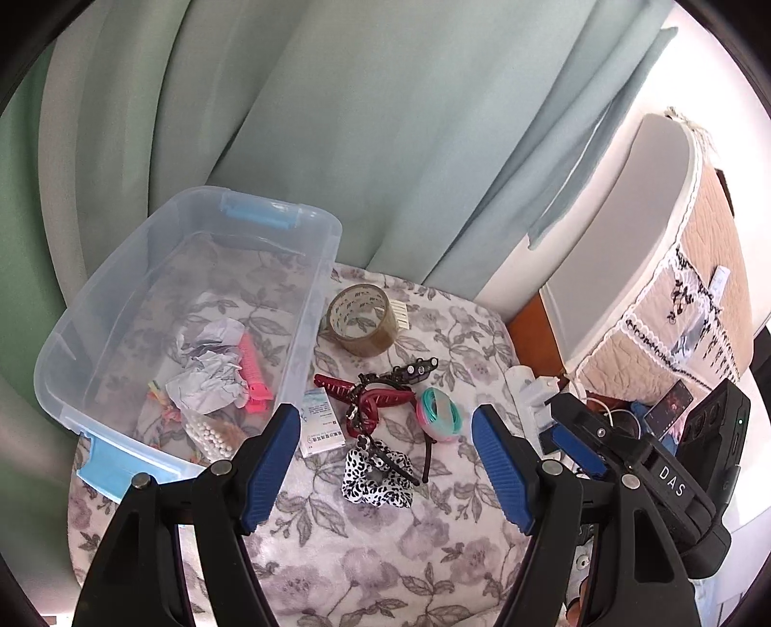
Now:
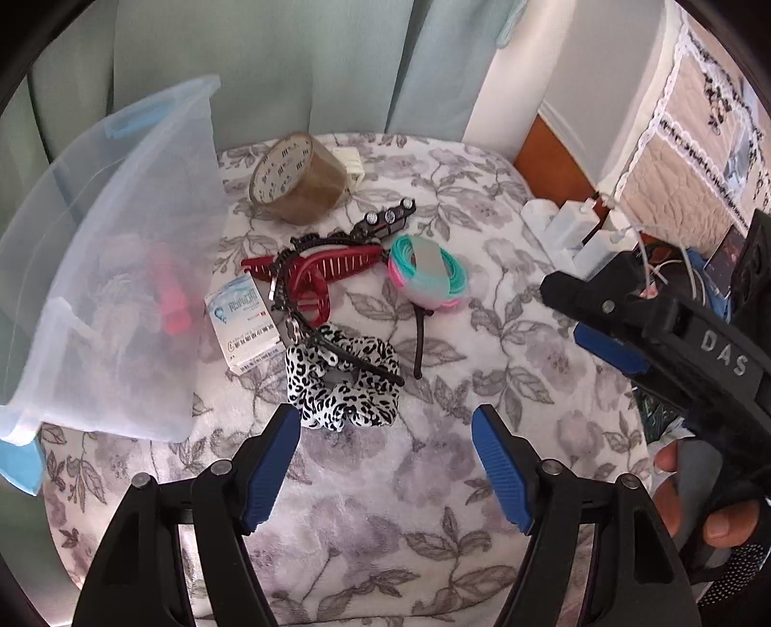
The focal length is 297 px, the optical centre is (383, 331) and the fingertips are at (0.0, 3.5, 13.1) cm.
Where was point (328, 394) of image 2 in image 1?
[375, 484]
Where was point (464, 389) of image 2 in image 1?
[448, 493]
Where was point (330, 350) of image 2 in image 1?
[380, 458]
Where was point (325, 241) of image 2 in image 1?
[379, 380]
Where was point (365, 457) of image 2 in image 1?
[384, 525]
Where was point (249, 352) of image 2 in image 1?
[323, 446]
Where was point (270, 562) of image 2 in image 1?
[306, 587]
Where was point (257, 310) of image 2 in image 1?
[329, 419]
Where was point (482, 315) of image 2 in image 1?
[465, 447]
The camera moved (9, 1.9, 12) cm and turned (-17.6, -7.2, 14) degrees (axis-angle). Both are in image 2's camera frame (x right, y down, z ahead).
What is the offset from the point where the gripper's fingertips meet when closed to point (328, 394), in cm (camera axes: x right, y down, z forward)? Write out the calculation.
In image 1: (375, 484)
Lens distortion: small
Without the rotation = (375, 484) rotated by (17.6, 7.2, -14) degrees = (435, 377)
Shift in x = 435 − 328 = 107 px
Pixels from centre = 435 − 383 = 52 px
Depth = (focal length × move right − pixels from centre × move ahead) ÷ shift = (297 × 9 − 52 × 12) ÷ 107 = (2673 − 624) ÷ 107 = 2049 ÷ 107 = 19.1 cm
Right of the camera = (x − centre x) × depth ÷ focal length = (328 − 383) × 19.1 ÷ 297 = -3.5 cm
Down from the camera = (y − centre y) × depth ÷ focal length = (394 − 331) × 19.1 ÷ 297 = 4.1 cm
From the fingertips = (right, down, depth) − fingertips = (-3.5, 4.1, 19.1) − (0.0, 3.5, 13.1) = (-3.5, 0.6, 6.0) cm
Between the fingers? no
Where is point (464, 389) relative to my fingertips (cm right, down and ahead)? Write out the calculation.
In image 1: (448, 493)
Lens distortion: too large to triangulate
Depth by eye ≈ 22.5 cm
Right of the camera ≈ 6.4 cm
Down from the camera ≈ 4.6 cm
From the fingertips = (right, down, depth) − fingertips = (6.4, 4.6, 22.5) − (0.0, 3.5, 13.1) = (6.4, 1.1, 9.4) cm
Between the fingers? no
